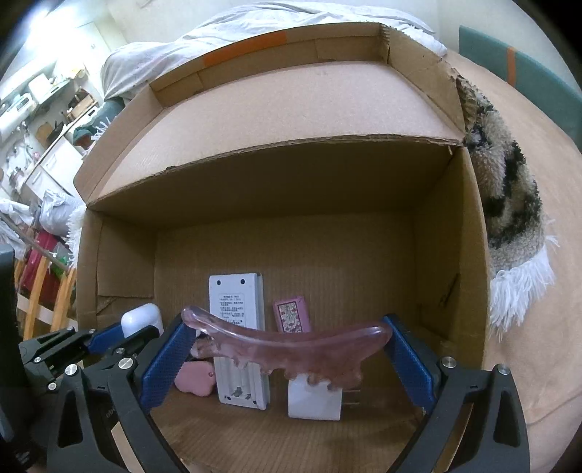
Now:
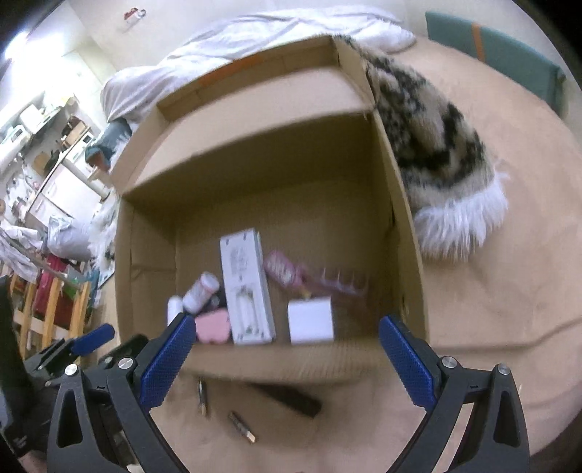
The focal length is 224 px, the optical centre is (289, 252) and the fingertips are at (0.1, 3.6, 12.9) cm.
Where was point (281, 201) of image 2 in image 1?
[294, 234]
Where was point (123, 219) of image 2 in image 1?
[88, 234]
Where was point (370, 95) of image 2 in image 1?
[456, 116]
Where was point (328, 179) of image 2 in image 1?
[358, 213]
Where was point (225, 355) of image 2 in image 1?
[205, 420]
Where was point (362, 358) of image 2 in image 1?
[372, 458]
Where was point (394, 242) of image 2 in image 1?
[435, 318]
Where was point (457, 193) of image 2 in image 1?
[507, 256]
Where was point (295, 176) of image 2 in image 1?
[318, 206]
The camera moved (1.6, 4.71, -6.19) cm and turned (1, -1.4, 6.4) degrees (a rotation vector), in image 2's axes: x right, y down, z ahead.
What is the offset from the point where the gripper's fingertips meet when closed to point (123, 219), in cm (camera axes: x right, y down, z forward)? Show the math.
Match in image 1: (88, 234)
Lens distortion: too large to triangulate
Estimated depth ≈ 20.9 cm
Right of the camera ≈ -19.6 cm
Down from the camera ≈ -3.9 cm
Offset = (right, down, depth) − fingertips = (-19.6, -3.9, 20.9) − (0.1, 3.6, 12.9) = (-19.7, -7.5, 8.0) cm
Between the fingers? no
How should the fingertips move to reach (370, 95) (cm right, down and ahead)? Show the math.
Match in image 1: (456, 116)
Lens distortion: too large to triangulate
Estimated depth ≈ 13.4 cm
Right of the camera ≈ 6.3 cm
Down from the camera ≈ -12.2 cm
Offset = (right, down, depth) − fingertips = (6.3, -12.2, 13.4) − (0.1, 3.6, 12.9) = (6.2, -15.8, 0.5) cm
Between the fingers? no
